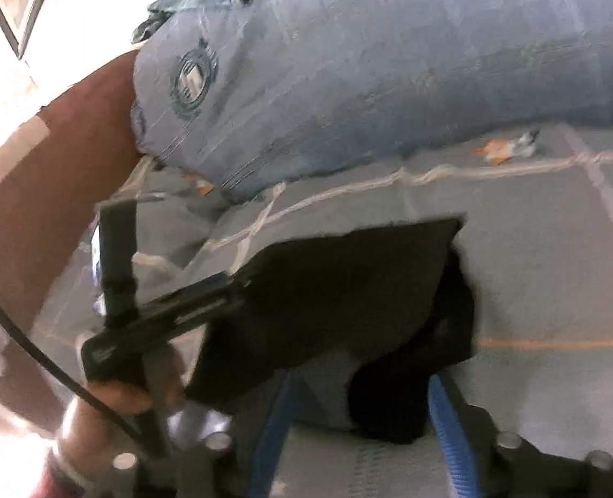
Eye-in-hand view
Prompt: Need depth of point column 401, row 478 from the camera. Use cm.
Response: 15.1 centimetres

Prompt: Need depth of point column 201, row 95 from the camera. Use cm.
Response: 57.4 centimetres

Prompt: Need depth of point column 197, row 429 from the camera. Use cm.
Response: 26.4 centimetres

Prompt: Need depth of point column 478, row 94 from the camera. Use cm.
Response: 35.7 centimetres

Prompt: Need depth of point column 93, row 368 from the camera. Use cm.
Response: 16.5 centimetres

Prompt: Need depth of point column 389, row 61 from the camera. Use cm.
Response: 39.2 centimetres

